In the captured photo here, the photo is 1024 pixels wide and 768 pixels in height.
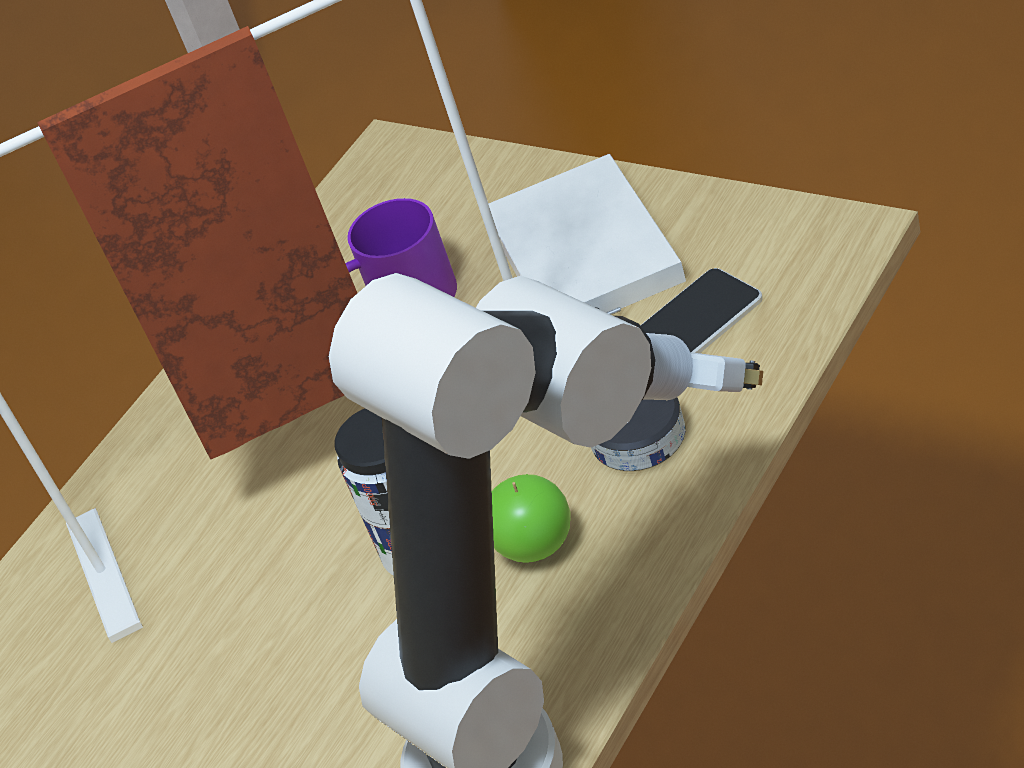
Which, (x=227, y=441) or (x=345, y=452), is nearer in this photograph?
(x=345, y=452)

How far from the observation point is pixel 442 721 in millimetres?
1398

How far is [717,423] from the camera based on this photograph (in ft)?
5.673

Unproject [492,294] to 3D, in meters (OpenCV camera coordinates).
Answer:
(-0.014, -0.064, 1.402)

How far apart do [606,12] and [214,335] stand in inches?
84.83

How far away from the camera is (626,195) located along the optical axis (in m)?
1.937

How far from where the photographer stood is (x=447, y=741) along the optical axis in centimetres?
139.5

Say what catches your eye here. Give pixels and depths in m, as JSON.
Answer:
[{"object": "box", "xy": [587, 237], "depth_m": 1.907}]

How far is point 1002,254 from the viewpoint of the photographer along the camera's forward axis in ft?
9.727

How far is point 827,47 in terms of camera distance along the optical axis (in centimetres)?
342.8

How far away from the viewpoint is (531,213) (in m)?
1.953

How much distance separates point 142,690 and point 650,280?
596 mm

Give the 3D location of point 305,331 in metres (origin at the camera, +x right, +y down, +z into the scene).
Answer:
(-0.177, -0.045, 1.691)

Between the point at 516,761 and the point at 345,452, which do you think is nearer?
the point at 516,761

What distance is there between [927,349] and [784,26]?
87.2 cm

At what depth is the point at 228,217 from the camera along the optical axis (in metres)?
1.595

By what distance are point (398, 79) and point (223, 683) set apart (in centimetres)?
218.1

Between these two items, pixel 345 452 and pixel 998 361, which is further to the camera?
pixel 998 361
